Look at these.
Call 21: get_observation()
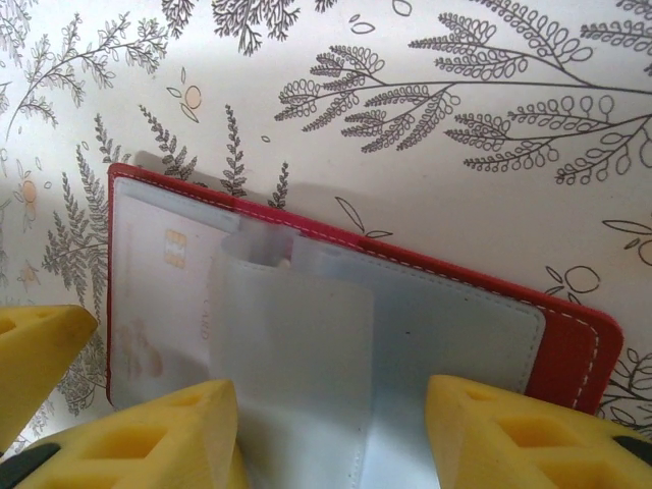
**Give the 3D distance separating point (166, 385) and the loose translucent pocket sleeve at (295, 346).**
65 mm

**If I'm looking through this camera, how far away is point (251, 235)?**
119 mm

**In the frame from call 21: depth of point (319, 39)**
102 mm

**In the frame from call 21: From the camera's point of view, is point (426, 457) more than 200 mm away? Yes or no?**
no

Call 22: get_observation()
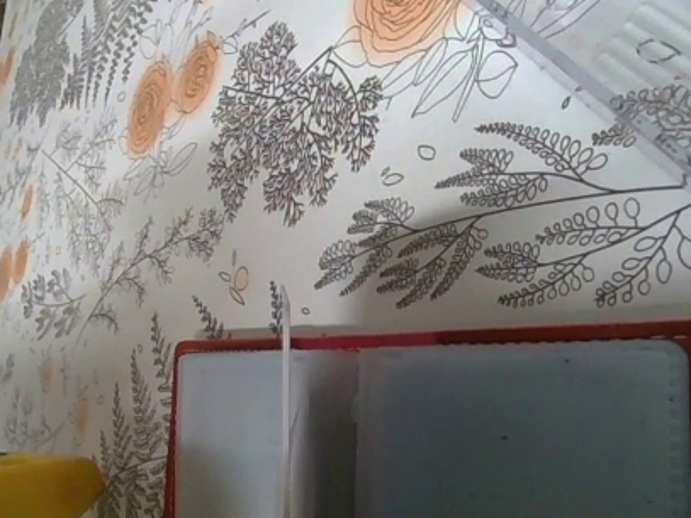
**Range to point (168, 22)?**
271 mm

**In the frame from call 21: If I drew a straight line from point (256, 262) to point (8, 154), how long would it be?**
174 mm

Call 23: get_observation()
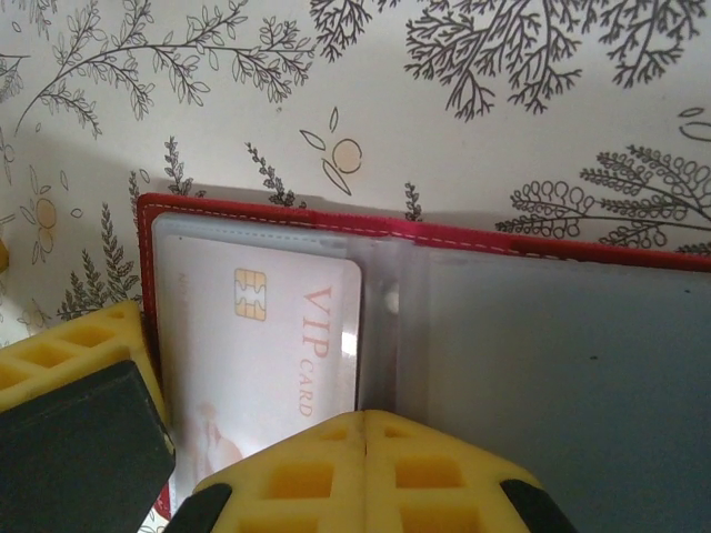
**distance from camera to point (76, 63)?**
134 mm

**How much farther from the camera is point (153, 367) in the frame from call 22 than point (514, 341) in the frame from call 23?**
145 mm

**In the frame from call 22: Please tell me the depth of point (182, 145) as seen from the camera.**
240 mm

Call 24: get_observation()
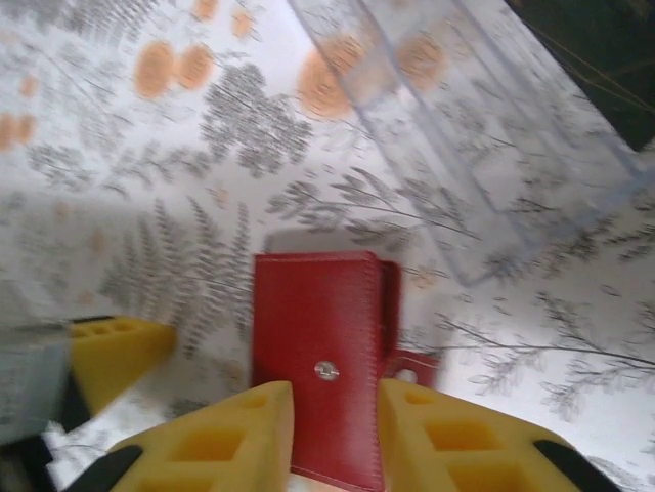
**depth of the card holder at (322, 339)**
175 mm

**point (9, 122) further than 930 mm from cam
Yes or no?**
no

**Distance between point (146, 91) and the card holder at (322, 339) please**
219 mm

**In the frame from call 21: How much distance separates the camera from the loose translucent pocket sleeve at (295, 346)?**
109 mm

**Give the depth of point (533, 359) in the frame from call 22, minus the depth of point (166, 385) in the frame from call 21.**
-42 mm

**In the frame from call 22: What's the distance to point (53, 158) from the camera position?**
368 mm

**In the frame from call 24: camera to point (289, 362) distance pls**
184 mm

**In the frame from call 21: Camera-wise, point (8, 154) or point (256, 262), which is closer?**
point (256, 262)

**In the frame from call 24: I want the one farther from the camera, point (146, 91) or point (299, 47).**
point (146, 91)

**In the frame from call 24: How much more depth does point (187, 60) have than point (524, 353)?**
104 mm

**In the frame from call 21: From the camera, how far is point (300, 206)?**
112 mm

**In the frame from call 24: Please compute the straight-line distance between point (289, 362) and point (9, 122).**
381 mm

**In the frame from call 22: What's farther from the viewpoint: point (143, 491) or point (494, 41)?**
point (143, 491)

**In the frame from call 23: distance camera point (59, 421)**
80 mm

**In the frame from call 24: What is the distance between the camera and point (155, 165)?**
267 mm

